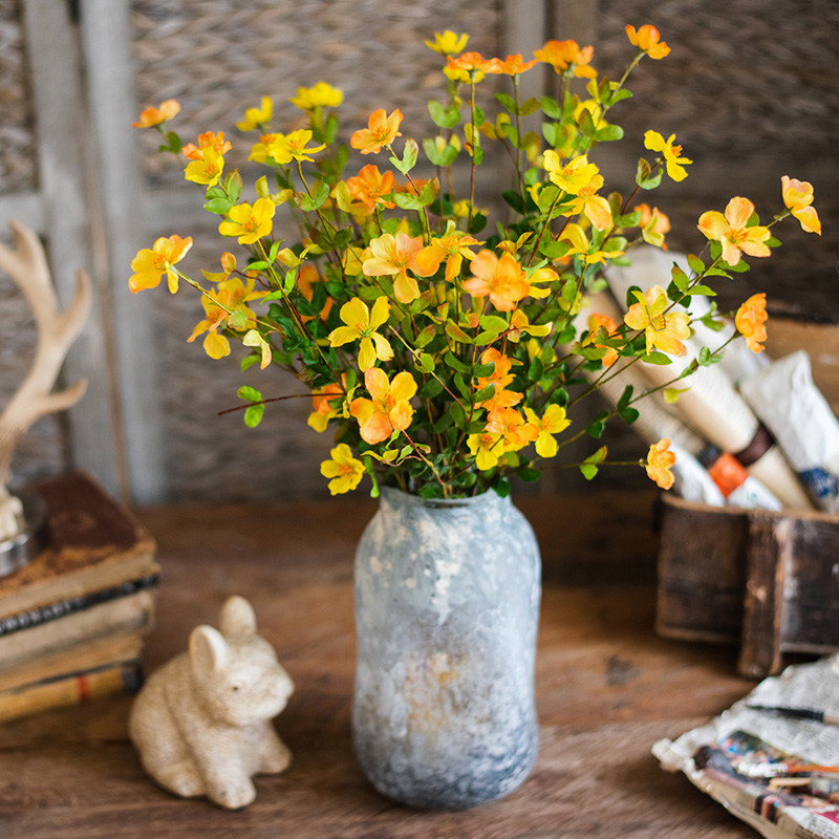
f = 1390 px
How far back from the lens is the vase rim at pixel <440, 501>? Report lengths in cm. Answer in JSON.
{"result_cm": 88.3}
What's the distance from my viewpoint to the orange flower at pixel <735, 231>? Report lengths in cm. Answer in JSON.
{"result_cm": 79.8}
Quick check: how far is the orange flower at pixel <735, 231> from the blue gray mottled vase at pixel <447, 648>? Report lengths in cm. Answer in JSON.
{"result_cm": 32.2}
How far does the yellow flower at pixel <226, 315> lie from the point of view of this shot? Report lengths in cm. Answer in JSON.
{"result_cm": 82.1}
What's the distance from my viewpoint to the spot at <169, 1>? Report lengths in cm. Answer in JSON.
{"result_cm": 122.1}
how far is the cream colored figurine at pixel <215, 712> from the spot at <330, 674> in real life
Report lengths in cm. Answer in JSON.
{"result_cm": 16.3}
